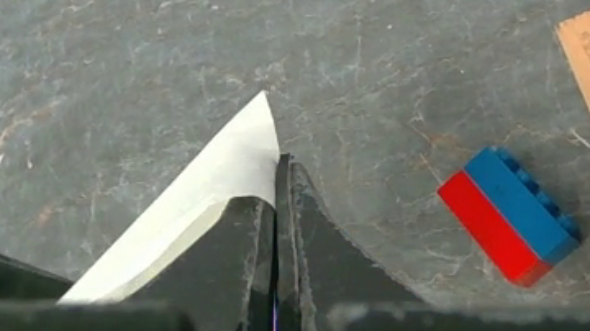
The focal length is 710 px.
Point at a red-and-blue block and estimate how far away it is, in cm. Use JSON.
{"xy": [521, 230], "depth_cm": 36.0}
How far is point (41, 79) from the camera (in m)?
0.674
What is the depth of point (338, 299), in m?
0.079
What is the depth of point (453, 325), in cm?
3.3
